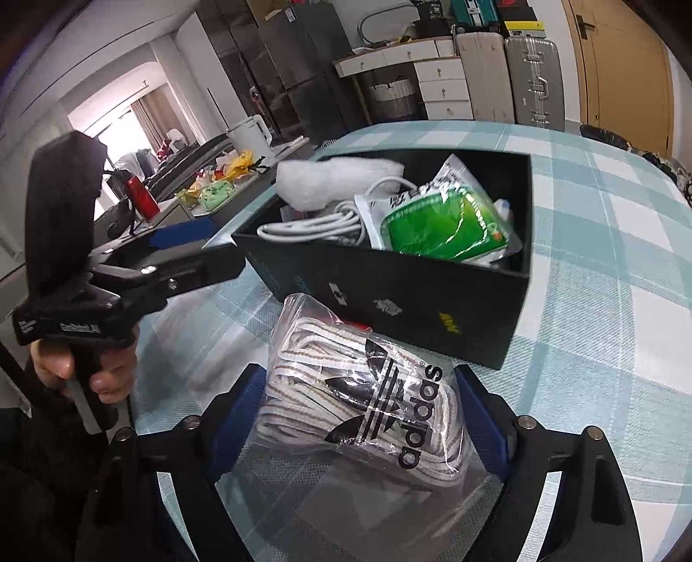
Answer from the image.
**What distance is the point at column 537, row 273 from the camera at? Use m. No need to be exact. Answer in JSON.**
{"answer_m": 0.16}

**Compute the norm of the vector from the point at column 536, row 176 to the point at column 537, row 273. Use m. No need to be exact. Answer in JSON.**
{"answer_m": 0.16}

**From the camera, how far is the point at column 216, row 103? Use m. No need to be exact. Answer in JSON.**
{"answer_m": 2.20}

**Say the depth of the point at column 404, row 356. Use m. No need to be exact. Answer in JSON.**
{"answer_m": 0.11}

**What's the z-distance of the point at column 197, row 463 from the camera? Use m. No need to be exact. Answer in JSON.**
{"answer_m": 0.05}

